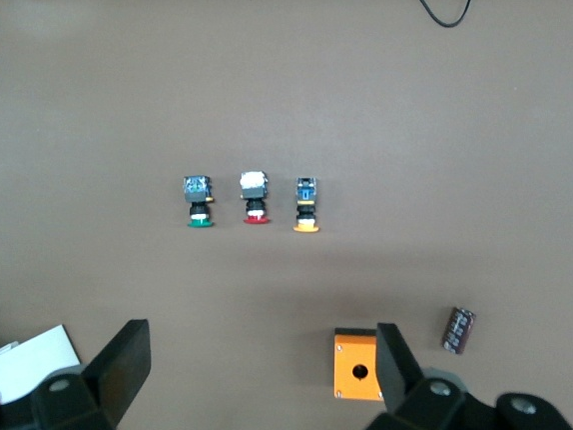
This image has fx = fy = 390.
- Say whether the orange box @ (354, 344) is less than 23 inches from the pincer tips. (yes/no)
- yes
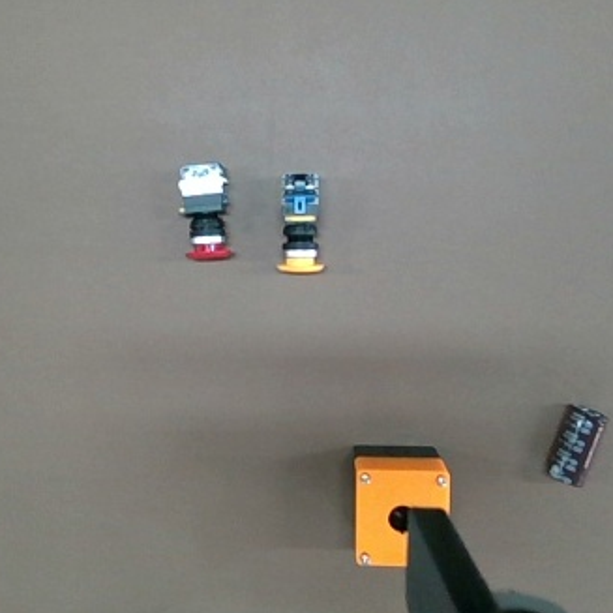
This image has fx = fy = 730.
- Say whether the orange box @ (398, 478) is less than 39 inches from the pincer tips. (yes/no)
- yes
